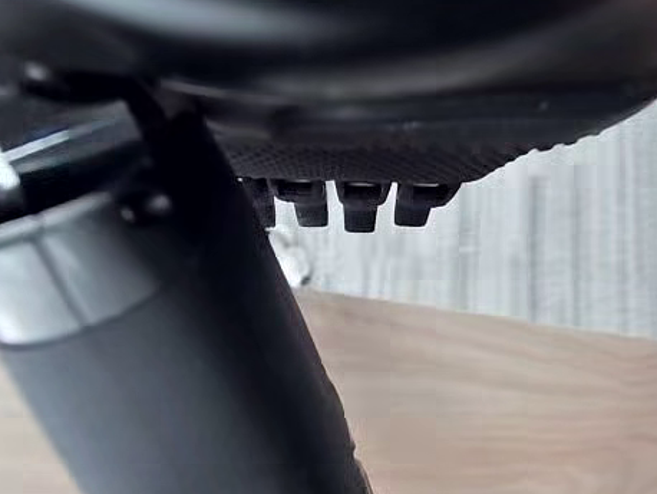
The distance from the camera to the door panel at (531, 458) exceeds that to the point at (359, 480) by 132 millimeters.
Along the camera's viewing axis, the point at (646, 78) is 58 millimeters out.
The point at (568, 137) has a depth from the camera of 68 millimeters.
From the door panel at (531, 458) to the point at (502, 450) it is 22 millimeters.
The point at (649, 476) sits 259 millimeters from the camera.
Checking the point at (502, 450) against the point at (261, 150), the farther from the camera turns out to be the point at (502, 450).
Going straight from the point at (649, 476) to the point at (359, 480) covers 285 millimeters.
